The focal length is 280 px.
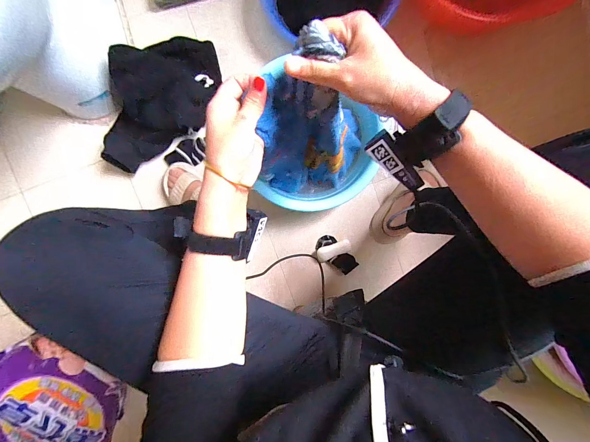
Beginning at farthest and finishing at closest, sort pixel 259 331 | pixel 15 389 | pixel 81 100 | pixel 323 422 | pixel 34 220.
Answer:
pixel 81 100 > pixel 15 389 > pixel 259 331 > pixel 34 220 > pixel 323 422

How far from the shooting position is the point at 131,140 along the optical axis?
0.657 meters

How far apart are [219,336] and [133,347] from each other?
0.306 ft

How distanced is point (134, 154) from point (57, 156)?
0.714 feet

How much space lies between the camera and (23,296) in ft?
0.853

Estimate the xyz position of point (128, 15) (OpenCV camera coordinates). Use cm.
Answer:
(-39.8, -49.2, 66.2)

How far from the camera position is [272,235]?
2.349 feet

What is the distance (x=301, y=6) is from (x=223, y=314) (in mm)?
638

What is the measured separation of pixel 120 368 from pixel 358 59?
383 millimetres

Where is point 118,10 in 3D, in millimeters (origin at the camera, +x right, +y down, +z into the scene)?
(-418, -498, 655)

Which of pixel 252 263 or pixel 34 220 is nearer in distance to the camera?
pixel 34 220

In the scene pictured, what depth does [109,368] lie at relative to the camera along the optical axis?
28.9cm

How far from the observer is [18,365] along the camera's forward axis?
1.845 feet

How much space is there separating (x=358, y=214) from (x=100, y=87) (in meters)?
0.653

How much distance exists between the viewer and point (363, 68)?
238 mm

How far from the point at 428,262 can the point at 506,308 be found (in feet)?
0.393

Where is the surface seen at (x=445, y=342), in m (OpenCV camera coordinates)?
(0.215, 0.173, 0.395)

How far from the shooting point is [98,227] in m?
0.296

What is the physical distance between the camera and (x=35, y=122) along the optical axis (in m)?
0.673

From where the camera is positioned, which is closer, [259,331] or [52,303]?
[52,303]

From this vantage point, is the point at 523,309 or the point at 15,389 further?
the point at 15,389

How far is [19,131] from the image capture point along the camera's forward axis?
2.233ft

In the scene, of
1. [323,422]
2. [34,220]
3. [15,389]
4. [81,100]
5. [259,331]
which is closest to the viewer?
[323,422]
